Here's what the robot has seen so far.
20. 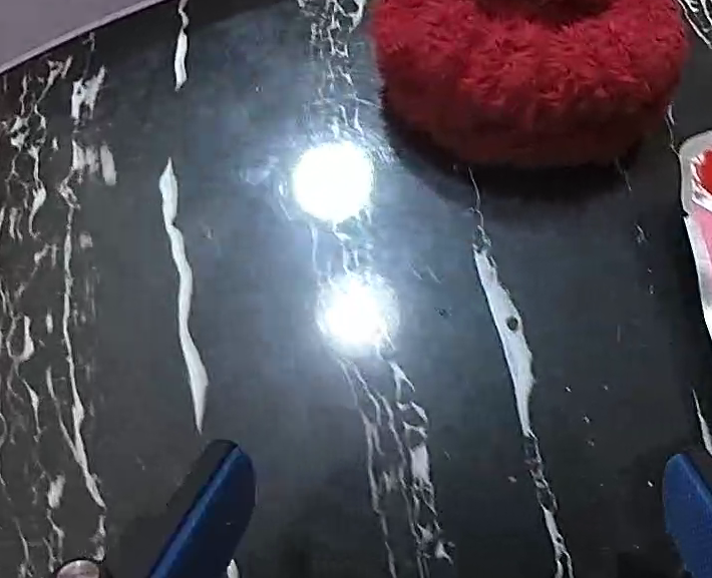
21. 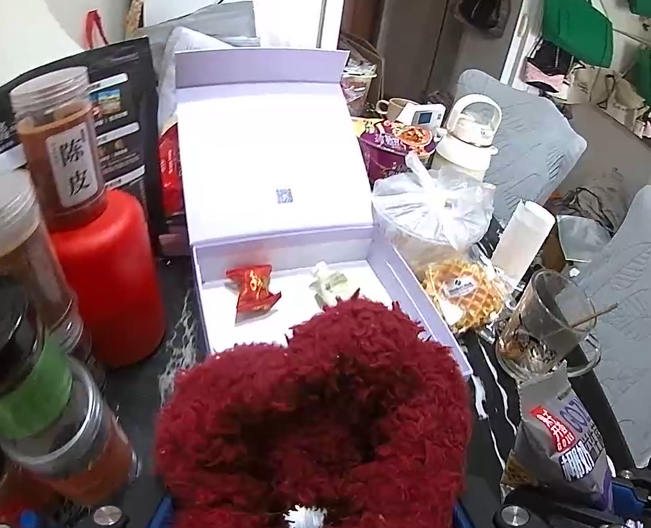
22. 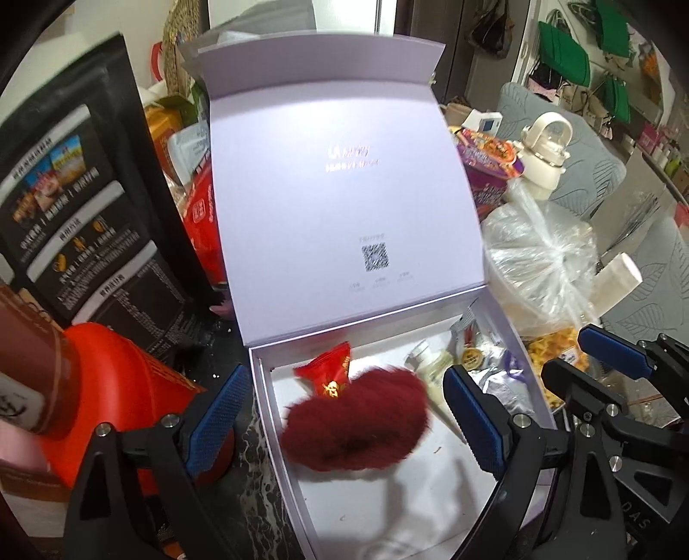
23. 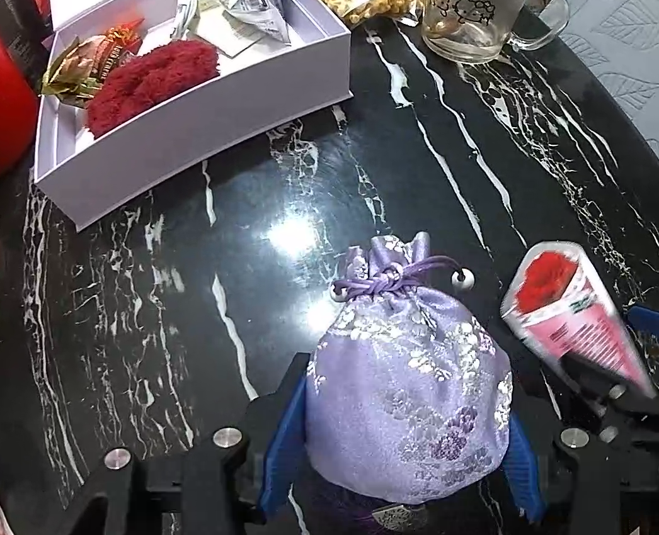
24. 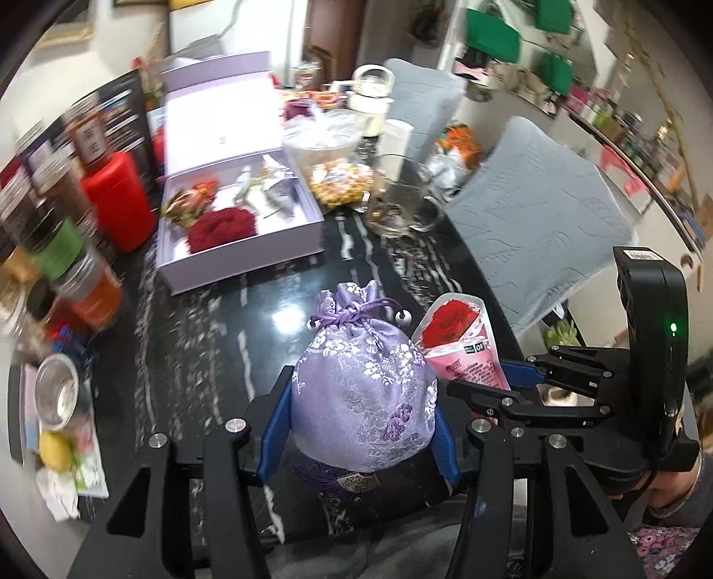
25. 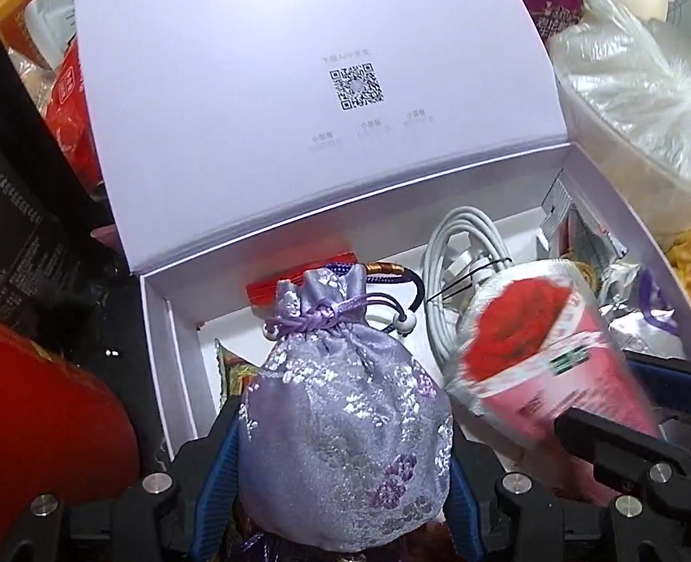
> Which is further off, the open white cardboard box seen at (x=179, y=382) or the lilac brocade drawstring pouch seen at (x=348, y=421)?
the open white cardboard box
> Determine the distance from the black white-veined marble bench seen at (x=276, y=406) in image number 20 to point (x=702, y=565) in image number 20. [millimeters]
124 mm
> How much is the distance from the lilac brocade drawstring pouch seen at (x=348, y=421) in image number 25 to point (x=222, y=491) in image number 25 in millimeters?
34 mm
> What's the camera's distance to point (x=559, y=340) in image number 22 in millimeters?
202 mm
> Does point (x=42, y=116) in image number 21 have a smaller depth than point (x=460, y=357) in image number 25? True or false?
false
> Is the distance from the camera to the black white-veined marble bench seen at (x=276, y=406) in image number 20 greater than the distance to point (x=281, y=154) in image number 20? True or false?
false
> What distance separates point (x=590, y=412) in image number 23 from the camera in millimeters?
167 mm
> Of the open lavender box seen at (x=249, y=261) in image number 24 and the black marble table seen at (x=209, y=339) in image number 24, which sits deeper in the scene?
the open lavender box
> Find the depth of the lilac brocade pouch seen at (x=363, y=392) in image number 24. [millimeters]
88 mm
